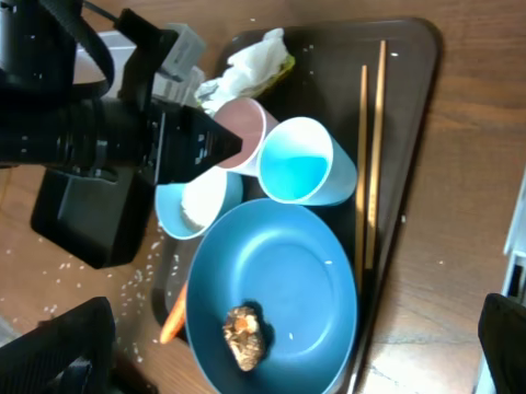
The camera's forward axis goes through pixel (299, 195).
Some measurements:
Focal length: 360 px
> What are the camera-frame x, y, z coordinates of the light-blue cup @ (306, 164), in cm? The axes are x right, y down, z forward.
(0.7, -3.1, 35.7)
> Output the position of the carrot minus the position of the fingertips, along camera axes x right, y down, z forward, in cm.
(-14.9, 11.9, 33.1)
